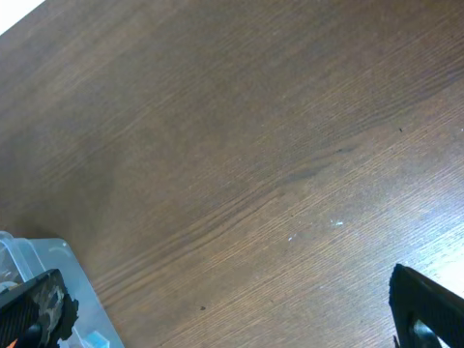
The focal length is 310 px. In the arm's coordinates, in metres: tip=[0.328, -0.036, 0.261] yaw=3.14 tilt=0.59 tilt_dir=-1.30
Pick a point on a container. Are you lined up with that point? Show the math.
Container: pixel (4, 257)
Going straight down, the gripper lands at: (259, 236)
Offset right in the picture ~ -0.262 m
Offset up in the picture ~ -0.021 m
Picture right, in the arm's axes = (cos(yaw), sin(yaw)) = (cos(3.14), sin(3.14)) = (-1.000, 0.002)
Picture up, in the arm's axes = (-sin(yaw), cos(yaw)) = (-0.002, -1.000)
Move = offset right * picture right + offset up * picture up = -0.262 * (-1.000, 0.002) + (-0.021) * (-0.002, -1.000) = (0.262, 0.020) m
Target = tip + move = (0.328, -0.036) + (0.262, 0.020) = (0.590, -0.016) m
Distance to move = sqrt(0.262**2 + 0.020**2) = 0.263 m
Lined up (within 0.02 m)? 0.263 >= 0.02, so no
